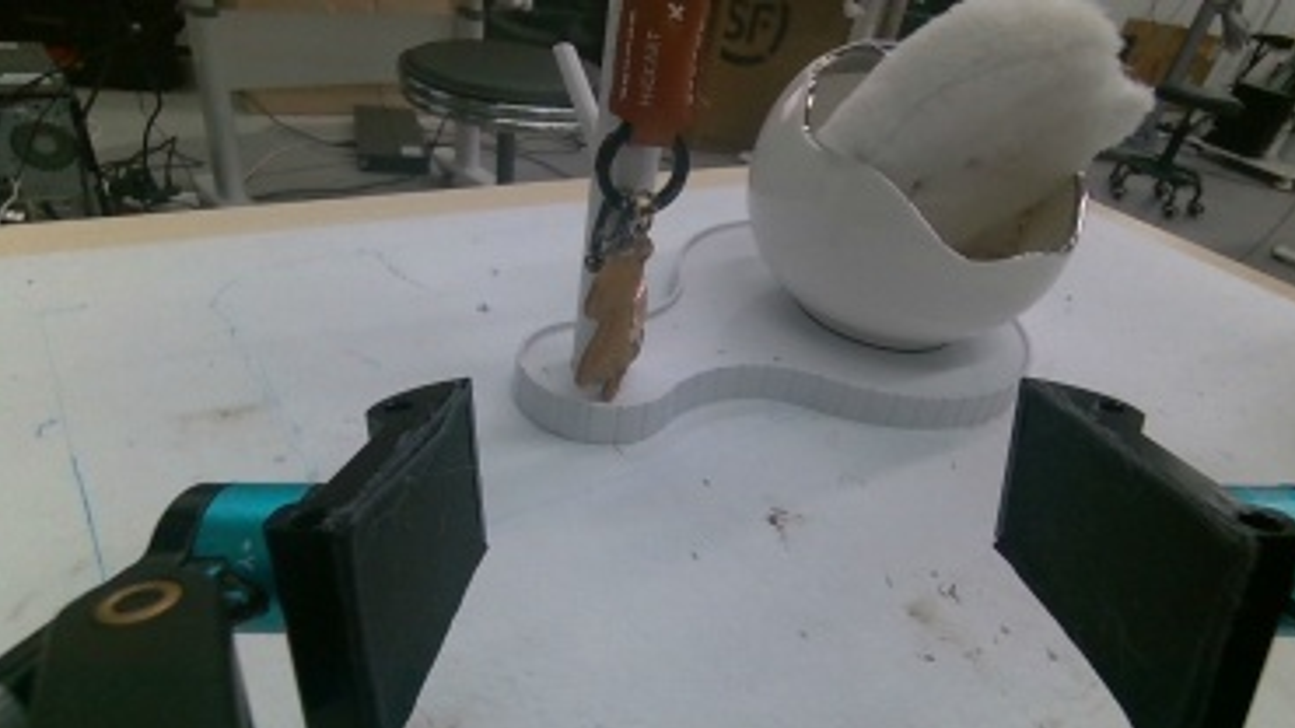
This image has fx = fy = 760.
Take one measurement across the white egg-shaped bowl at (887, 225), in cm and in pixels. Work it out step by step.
Real size ~ 12.4 cm
Edge pixels: (763, 123), (1030, 302)
Size in pixels = sqrt((1030 - 763)**2 + (302 - 123)**2) = 321 px
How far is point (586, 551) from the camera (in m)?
0.215
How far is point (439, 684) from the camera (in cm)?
17.3
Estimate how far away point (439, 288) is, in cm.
32.2
